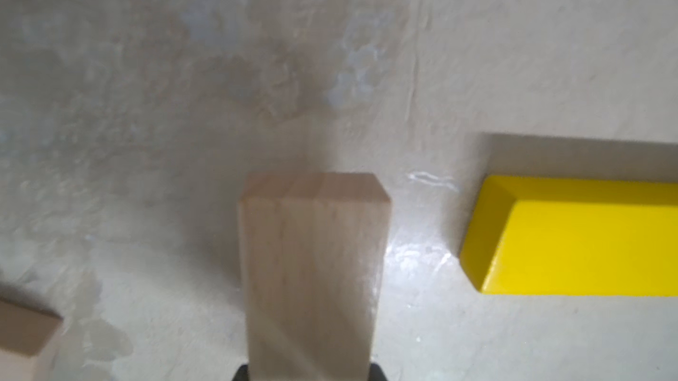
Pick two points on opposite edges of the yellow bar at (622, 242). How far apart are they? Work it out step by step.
Real span ≈ 3.1 cm
Opposite edges: (621, 295), (624, 182)
Span in pixels = √((624 − 621)² + (295 − 182)²) = 113 px
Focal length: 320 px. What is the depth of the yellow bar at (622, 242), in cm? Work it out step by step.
Distance from the camera = focal length × real span / span in pixels = 320 × 3.1 / 113 = 8.8 cm
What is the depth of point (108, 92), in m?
0.074
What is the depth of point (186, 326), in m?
0.108
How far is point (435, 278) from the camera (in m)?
0.104
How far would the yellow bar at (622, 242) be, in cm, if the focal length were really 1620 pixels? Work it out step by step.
Distance from the camera = focal length × real span / span in pixels = 1620 × 3.1 / 113 = 44.4 cm
